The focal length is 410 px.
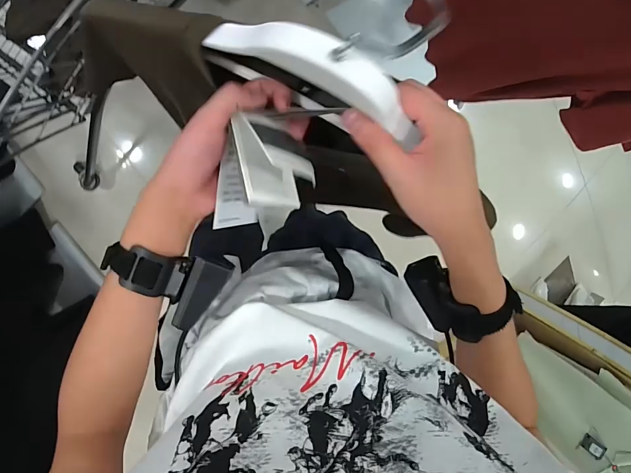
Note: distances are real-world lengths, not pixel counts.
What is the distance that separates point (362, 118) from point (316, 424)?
7.93 inches

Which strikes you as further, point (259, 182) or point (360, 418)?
point (259, 182)

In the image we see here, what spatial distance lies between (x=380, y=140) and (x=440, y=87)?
2.336 ft

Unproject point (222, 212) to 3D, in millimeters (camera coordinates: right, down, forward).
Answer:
(-76, -21, 331)

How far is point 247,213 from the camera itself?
35.4 centimetres

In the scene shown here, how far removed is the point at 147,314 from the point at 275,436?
155mm

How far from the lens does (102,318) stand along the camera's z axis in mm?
292

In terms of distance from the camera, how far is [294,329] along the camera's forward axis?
12.76 inches

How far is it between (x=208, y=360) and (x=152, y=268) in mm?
93

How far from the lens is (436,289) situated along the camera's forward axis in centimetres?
33.8

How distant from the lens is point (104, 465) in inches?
10.18

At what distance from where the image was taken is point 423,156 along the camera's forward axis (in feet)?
0.86

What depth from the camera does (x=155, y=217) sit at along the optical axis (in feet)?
0.96

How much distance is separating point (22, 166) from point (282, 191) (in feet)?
4.09

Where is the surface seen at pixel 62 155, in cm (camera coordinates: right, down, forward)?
(-81.0, -28.4, 113.3)

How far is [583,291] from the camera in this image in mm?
1895

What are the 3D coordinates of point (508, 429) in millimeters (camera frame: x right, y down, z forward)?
(147, 133, 250)

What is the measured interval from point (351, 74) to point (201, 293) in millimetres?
208

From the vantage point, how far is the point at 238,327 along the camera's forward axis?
0.33m
